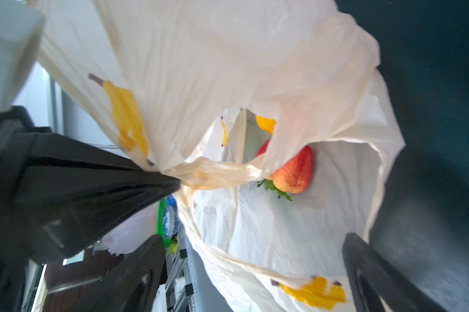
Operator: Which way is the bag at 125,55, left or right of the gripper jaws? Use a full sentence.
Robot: To bring the tool in line with the bag at 125,55, nudge it left.
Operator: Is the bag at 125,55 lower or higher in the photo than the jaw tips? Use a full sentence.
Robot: In the photo, the bag at 125,55 appears higher than the jaw tips.
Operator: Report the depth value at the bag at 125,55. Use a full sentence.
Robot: The bag at 125,55 has a depth from the camera of 10.4 cm.
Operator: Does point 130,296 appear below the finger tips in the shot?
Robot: Yes.
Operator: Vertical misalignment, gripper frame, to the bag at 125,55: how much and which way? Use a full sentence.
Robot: To bring the jaws onto the bag at 125,55 vertically in the wrist view, the gripper should travel 8.0 cm up.
